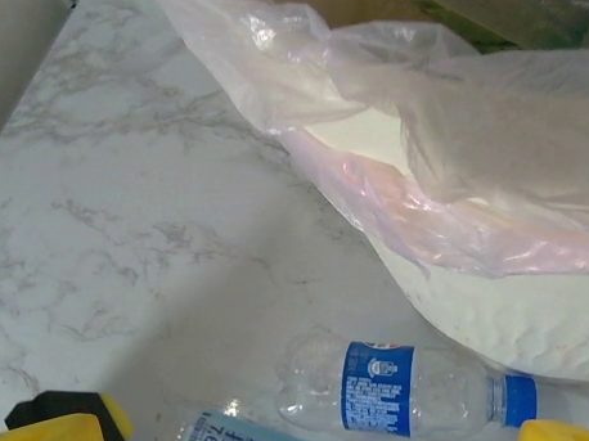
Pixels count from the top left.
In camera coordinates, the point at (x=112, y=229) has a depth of 501 mm.
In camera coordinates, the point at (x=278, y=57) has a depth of 91 mm.
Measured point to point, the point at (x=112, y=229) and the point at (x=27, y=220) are 117 mm apart.
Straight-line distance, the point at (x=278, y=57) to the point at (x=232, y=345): 340 mm.
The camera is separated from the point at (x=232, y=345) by 402 mm.
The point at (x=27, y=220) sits 547 mm from the camera.
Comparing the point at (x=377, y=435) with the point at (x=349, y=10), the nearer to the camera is the point at (x=349, y=10).
